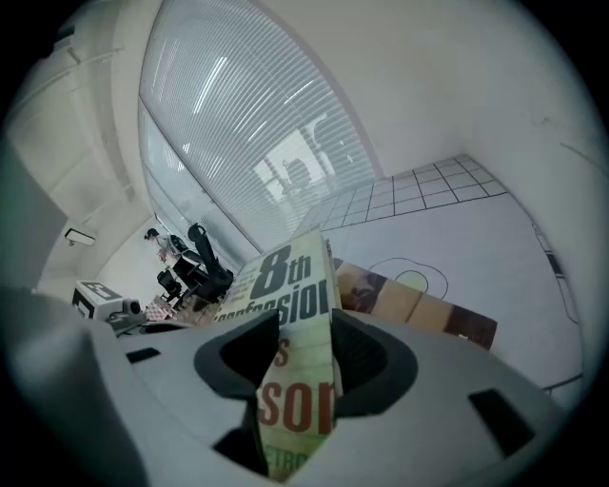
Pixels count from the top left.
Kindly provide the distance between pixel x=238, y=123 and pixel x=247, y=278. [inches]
27.5
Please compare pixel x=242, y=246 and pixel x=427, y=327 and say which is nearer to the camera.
pixel x=427, y=327
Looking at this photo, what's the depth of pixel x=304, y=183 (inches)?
23.9
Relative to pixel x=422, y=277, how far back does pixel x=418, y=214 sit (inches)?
3.0
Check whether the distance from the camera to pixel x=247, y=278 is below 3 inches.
no
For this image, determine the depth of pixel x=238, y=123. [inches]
19.6
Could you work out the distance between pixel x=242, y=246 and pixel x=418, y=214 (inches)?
55.4
